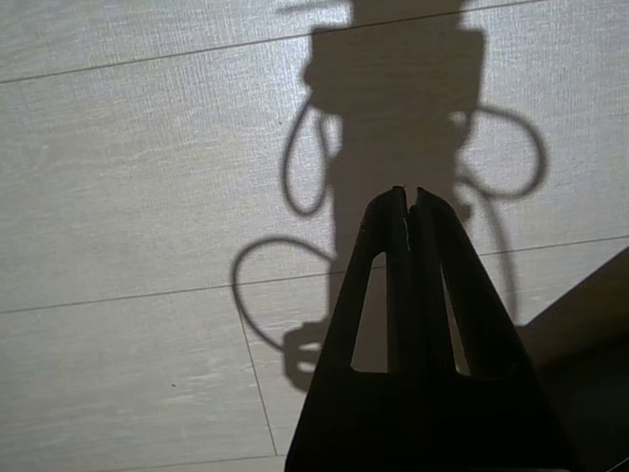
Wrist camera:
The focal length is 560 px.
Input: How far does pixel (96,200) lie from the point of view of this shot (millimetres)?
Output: approx. 481 mm
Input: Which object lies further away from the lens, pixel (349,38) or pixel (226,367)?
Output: pixel (226,367)
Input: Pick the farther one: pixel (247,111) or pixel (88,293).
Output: pixel (88,293)
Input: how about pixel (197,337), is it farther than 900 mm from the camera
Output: no
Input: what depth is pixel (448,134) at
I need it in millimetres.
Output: approx. 430 mm
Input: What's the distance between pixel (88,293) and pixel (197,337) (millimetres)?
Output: approx. 104 mm
